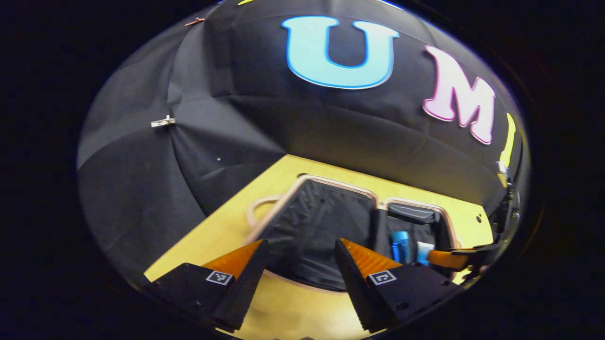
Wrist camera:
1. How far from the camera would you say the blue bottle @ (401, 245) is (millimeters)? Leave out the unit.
264
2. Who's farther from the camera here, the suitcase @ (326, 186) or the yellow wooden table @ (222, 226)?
suitcase
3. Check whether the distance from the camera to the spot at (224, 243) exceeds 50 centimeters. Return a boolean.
False
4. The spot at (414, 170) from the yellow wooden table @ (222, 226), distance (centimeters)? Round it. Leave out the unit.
62
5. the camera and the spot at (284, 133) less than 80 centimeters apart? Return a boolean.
True
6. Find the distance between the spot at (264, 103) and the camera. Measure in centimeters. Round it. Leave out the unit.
45
